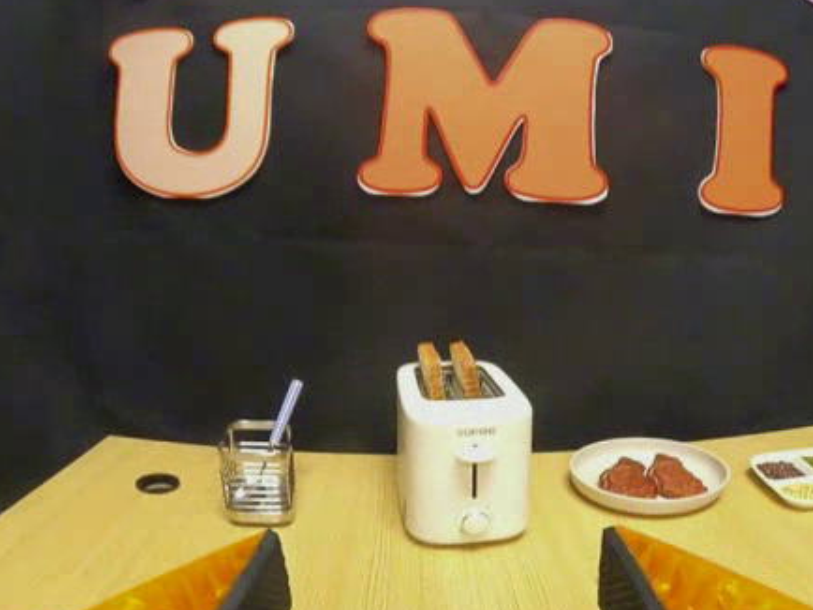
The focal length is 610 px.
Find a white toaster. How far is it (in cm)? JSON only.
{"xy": [461, 435], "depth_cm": 50.4}
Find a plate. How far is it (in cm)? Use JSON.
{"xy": [594, 459], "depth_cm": 71.0}
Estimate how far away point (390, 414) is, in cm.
82.0
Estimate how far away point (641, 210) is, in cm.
82.8
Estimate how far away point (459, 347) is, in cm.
66.5
